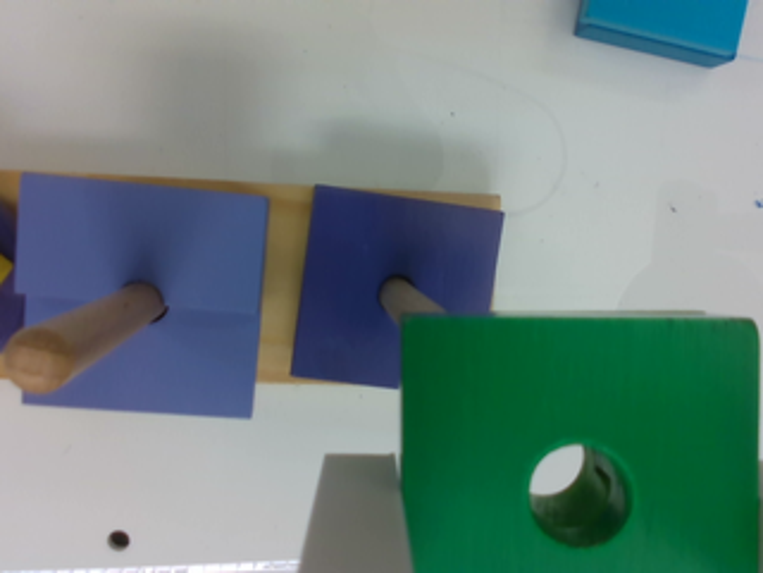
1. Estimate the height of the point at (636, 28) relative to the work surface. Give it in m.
Approximately 0.022 m
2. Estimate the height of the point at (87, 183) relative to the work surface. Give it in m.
Approximately 0.088 m
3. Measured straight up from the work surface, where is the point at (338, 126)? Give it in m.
Approximately 0.000 m
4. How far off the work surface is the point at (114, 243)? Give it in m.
Approximately 0.089 m
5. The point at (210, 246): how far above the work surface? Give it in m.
Approximately 0.088 m
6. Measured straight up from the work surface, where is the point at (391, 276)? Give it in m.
Approximately 0.038 m
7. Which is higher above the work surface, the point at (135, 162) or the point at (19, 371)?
The point at (19, 371)
